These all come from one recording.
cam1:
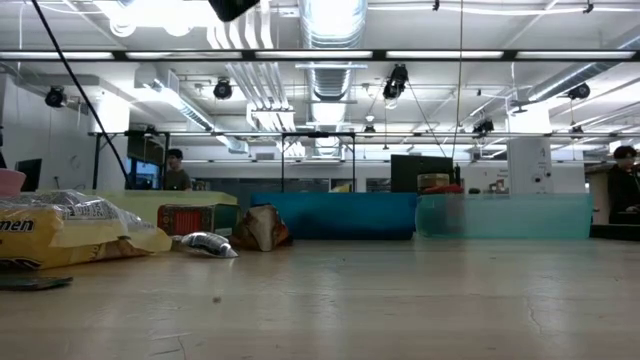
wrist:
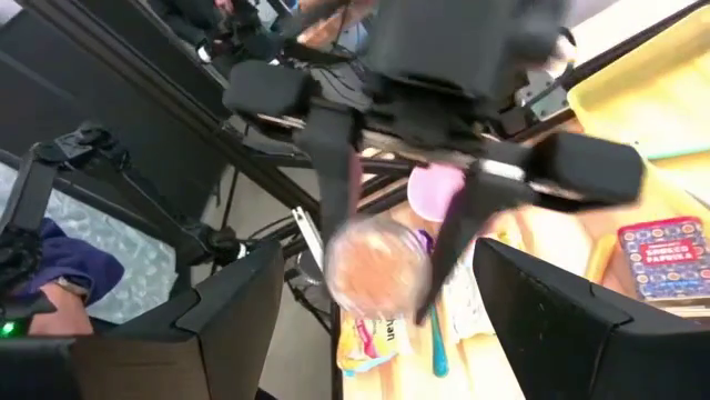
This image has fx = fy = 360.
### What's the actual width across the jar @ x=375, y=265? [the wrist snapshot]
Roughly 3.8 centimetres

